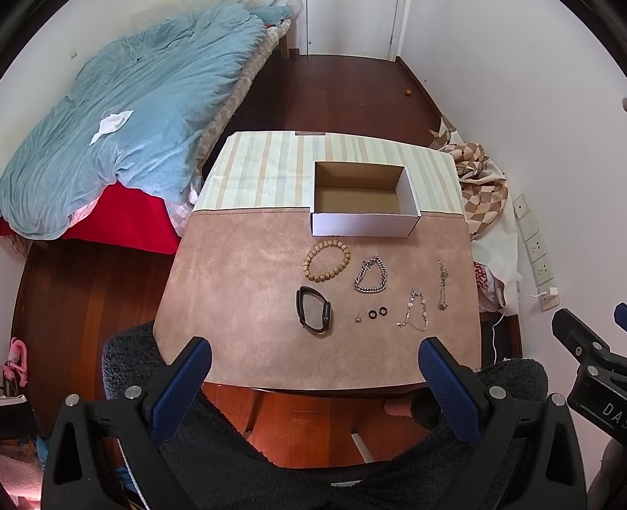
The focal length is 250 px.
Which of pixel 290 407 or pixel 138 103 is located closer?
pixel 138 103

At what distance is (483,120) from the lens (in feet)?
2.87

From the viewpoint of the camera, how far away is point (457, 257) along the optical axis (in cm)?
42.9

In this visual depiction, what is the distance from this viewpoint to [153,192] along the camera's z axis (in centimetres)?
46.6

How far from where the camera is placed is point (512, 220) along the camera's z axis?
2.440 feet

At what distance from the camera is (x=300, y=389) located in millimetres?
331

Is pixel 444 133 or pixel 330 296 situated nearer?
pixel 330 296

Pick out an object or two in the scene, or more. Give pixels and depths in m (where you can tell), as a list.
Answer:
- blue duvet (118, 142): 0.379 m
- brown mat (238, 299): 0.392 m
- silver chain bracelet (371, 274)
- wooden bead bracelet (326, 261)
- empty white cardboard box (365, 224): 0.411 m
- tiny earring (358, 319): 0.379 m

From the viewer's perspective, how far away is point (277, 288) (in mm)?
402

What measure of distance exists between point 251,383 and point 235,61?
953 millimetres

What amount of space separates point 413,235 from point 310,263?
7.99 inches

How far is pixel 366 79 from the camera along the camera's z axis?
1.60 metres

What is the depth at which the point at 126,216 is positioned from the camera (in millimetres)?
572

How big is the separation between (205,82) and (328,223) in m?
0.56

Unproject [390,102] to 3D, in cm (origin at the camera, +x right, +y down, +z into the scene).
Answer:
(52.2, -104.8, 144.3)

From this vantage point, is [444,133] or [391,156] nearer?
[391,156]

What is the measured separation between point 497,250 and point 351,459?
2.825 feet

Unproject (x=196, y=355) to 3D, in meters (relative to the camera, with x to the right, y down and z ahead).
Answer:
(-0.049, 0.041, 0.091)
